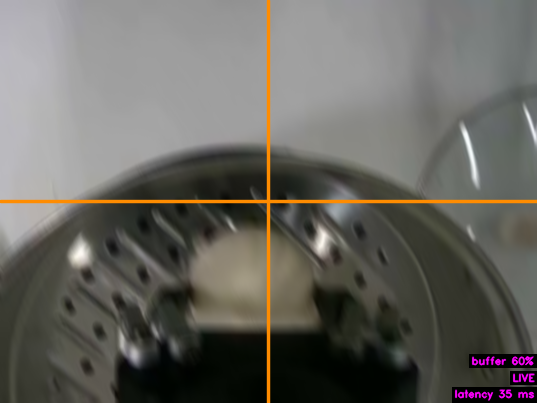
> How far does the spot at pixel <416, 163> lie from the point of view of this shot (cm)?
Maybe 40.8 centimetres.
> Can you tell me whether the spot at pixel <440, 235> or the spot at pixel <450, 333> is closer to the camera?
The spot at pixel <440, 235> is nearer the lens.
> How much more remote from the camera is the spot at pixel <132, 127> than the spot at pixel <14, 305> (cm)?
Close to 16.7 centimetres.
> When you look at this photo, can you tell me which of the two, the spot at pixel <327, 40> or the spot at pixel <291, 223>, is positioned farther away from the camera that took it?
The spot at pixel <327, 40>.
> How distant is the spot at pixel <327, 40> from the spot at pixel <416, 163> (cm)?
Around 15.6 centimetres, point to point.
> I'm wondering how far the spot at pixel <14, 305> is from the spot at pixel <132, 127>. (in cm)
That's roughly 20.8 centimetres.
